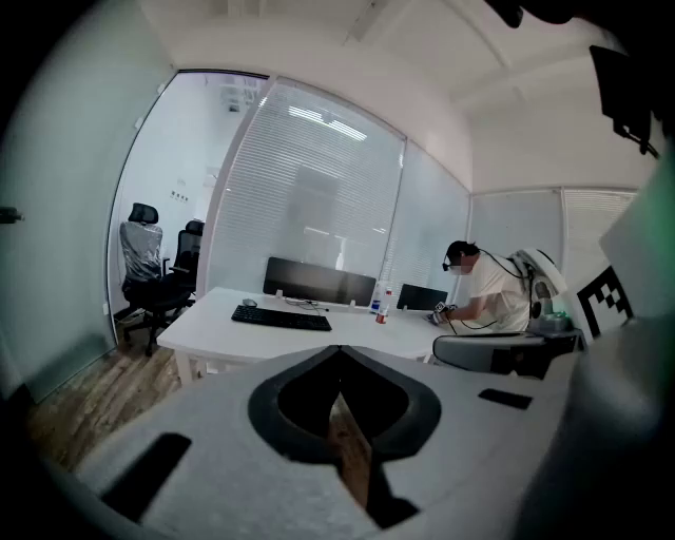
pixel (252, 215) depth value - 89.5 cm
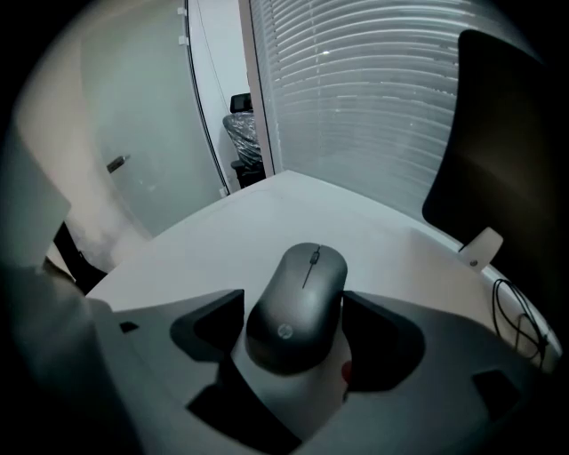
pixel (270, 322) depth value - 6.9 cm
